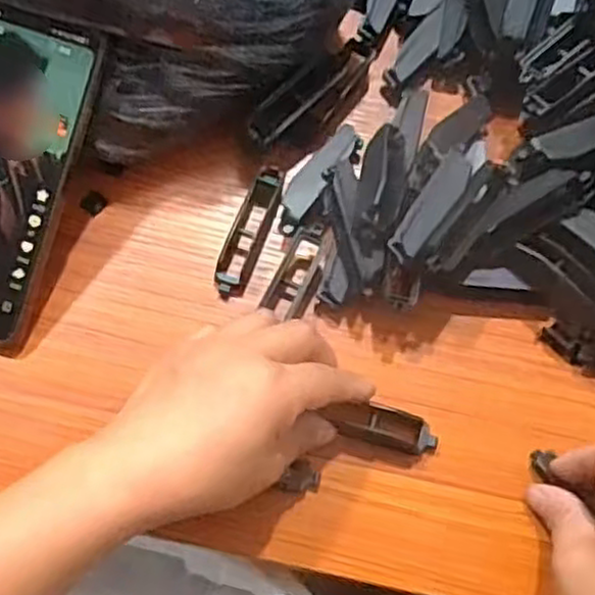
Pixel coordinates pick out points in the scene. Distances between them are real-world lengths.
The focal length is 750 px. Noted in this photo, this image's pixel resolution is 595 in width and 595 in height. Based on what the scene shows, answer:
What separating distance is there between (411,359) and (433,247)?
0.07 meters

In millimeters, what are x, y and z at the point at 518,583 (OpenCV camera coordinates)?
(109, 140, 365)

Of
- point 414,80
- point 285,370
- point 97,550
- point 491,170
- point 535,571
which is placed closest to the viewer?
point 97,550

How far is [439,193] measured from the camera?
0.39 meters

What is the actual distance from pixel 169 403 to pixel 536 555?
19.7 centimetres

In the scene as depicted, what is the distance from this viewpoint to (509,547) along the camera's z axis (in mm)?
371

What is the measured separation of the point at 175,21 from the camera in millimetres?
382

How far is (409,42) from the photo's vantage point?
0.46 metres

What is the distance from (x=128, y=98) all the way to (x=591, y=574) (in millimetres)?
321

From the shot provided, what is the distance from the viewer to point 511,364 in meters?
0.41

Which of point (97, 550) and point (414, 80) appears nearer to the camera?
point (97, 550)

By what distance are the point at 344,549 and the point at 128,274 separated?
0.18 m

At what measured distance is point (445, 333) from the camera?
41.2cm

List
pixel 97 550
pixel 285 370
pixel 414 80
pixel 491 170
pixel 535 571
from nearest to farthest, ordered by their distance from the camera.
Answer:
1. pixel 97 550
2. pixel 285 370
3. pixel 535 571
4. pixel 491 170
5. pixel 414 80

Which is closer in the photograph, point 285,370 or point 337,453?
point 285,370

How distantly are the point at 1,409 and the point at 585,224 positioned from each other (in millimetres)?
318

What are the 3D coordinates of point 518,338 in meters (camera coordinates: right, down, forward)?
(0.121, 0.023, 0.415)

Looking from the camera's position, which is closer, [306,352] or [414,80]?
[306,352]

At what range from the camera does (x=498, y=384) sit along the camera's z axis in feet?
1.32

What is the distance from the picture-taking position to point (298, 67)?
0.42 meters

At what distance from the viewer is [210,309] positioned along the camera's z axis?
41.1cm

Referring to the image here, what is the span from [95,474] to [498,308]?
0.23 metres

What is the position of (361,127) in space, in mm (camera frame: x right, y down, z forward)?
(38, -100, 449)
